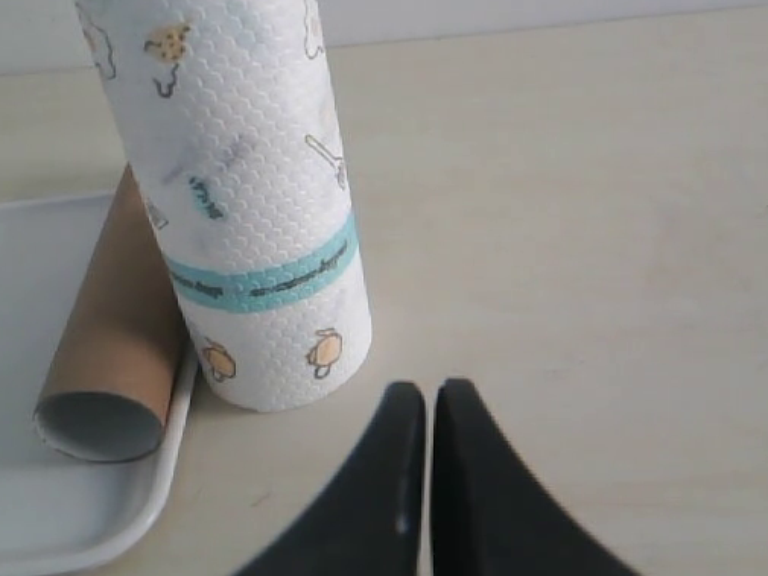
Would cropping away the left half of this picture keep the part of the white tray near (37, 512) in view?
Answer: No.
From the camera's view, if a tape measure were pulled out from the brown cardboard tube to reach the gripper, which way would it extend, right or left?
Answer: Right.
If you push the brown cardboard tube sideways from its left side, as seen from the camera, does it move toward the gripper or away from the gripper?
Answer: Toward the gripper.
